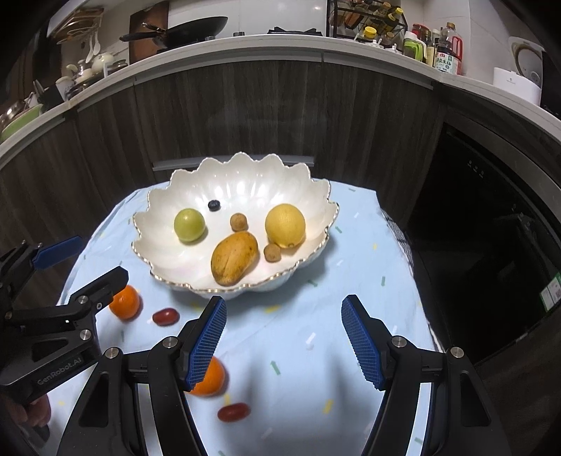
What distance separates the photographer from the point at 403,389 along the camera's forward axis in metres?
0.049

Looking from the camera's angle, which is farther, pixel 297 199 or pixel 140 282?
pixel 297 199

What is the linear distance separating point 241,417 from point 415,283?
0.258 metres

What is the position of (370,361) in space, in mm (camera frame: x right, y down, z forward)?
(35, 48, 73)

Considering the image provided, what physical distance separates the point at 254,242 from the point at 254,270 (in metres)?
0.036

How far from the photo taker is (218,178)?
0.369 metres

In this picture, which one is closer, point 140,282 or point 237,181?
point 140,282

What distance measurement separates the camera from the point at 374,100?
0.488 meters

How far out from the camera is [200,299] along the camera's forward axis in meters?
0.244

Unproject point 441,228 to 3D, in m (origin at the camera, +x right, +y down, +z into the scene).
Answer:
(0.496, -0.042, 0.547)

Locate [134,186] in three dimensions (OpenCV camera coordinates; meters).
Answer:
(-0.612, -0.229, 0.714)

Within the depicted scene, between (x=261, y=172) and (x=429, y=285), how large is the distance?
2.089 feet

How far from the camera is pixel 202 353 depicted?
0.255 feet

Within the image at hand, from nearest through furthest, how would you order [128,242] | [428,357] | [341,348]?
[428,357] → [341,348] → [128,242]

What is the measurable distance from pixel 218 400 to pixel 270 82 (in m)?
0.671

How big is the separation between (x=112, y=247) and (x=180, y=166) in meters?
0.468

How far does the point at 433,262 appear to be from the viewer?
0.595 metres

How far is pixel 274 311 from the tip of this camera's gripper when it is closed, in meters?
0.114

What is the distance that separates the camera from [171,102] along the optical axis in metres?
0.498

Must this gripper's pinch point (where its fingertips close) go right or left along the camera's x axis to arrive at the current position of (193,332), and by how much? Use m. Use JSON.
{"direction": "left", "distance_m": 0.040}

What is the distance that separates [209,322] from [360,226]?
0.973 ft

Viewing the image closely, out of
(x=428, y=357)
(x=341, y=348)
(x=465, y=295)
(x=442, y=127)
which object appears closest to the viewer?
(x=428, y=357)

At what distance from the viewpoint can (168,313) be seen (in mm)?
214

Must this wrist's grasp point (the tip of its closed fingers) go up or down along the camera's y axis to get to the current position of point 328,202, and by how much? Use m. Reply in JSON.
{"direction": "up", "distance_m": 0.090}

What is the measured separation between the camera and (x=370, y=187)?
0.712 meters

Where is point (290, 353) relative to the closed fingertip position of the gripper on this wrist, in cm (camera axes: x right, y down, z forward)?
(0.6, 7.8, 7.3)
